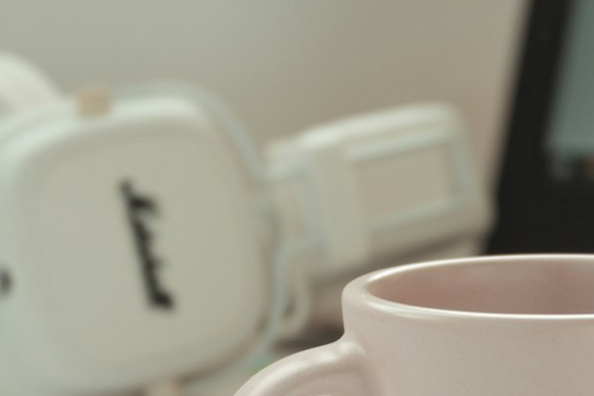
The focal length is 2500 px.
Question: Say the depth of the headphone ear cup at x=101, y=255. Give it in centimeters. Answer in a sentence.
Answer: Relative to the camera, the headphone ear cup at x=101, y=255 sits at a depth of 67.1 cm.

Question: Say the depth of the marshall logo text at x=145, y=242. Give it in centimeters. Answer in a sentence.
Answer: Relative to the camera, the marshall logo text at x=145, y=242 sits at a depth of 67.9 cm.

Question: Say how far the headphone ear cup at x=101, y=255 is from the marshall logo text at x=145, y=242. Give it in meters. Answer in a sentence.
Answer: A straight line from the headphone ear cup at x=101, y=255 to the marshall logo text at x=145, y=242 would be 0.014 m long.

